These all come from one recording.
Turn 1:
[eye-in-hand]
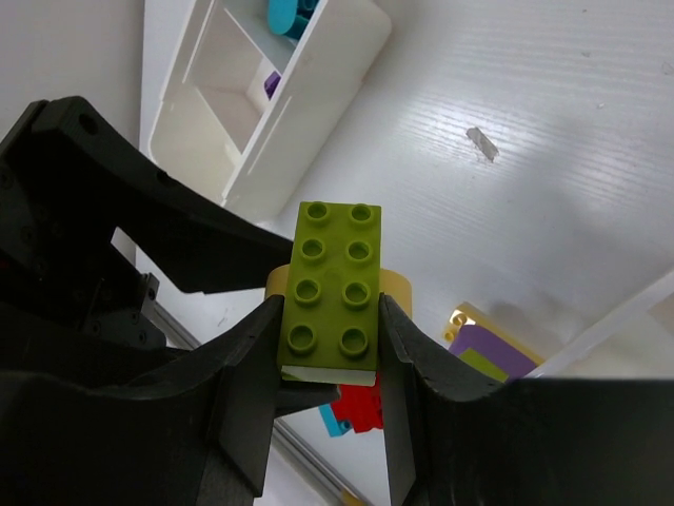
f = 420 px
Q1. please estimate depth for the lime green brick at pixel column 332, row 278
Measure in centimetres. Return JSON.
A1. {"value_cm": 14.1}

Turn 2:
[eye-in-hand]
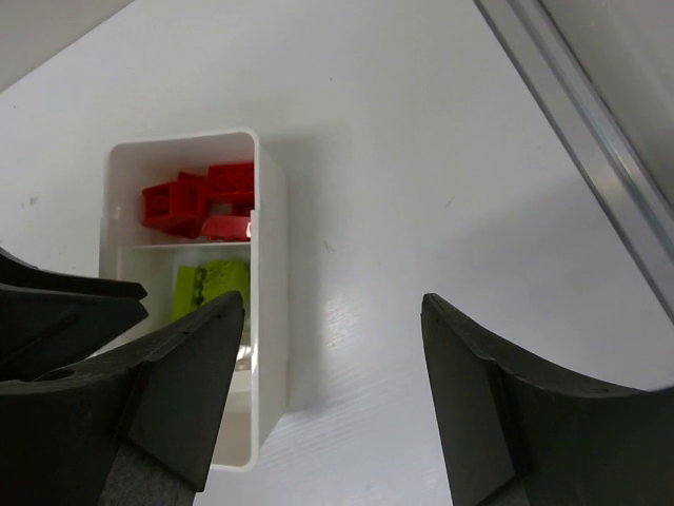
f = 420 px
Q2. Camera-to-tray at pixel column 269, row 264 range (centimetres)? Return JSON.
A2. {"value_cm": 34.5}

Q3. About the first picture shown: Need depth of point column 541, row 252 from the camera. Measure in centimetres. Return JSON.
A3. {"value_cm": 29.3}

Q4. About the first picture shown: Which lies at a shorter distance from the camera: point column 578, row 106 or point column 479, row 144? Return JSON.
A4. {"value": "point column 578, row 106"}

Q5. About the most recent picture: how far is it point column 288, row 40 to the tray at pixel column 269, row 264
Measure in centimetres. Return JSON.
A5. {"value_cm": 24.3}

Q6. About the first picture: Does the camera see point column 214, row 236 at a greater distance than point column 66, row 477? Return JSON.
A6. {"value": true}

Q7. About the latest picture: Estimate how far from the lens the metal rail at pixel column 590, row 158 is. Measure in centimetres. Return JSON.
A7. {"value_cm": 36.7}

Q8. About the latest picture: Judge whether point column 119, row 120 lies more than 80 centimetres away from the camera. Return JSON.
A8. {"value": false}

